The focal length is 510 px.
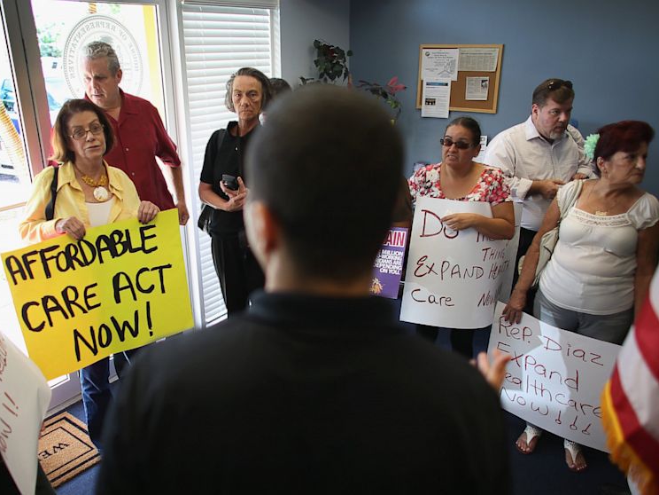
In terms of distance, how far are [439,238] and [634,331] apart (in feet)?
4.05

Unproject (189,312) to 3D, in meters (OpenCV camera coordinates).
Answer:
(-0.63, 0.29, 2.26)

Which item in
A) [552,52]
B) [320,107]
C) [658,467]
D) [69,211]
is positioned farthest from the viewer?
[552,52]

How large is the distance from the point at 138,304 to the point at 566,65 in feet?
9.70

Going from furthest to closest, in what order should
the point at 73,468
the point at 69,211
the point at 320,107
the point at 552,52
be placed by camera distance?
the point at 552,52, the point at 73,468, the point at 69,211, the point at 320,107

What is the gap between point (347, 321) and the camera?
2.00ft

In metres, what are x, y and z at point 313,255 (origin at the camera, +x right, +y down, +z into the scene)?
(-0.02, 0.01, 0.62)

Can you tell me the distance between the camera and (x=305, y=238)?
0.60m

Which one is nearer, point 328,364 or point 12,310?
point 328,364

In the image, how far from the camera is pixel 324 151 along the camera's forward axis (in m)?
0.56

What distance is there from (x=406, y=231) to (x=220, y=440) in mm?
1794

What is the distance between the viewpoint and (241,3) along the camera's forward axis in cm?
306

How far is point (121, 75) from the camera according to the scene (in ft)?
7.51

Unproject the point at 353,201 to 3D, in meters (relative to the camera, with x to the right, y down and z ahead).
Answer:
(0.03, -0.05, 0.58)

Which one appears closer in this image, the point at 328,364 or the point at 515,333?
the point at 328,364

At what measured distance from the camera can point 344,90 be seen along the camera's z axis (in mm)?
624

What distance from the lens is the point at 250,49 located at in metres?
3.27

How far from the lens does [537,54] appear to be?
3.42m

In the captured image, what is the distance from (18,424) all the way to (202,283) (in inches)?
78.0

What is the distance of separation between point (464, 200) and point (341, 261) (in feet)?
5.61

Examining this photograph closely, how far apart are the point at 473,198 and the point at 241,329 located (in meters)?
1.81

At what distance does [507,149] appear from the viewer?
9.28 feet

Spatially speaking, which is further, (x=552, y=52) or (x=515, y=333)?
(x=552, y=52)
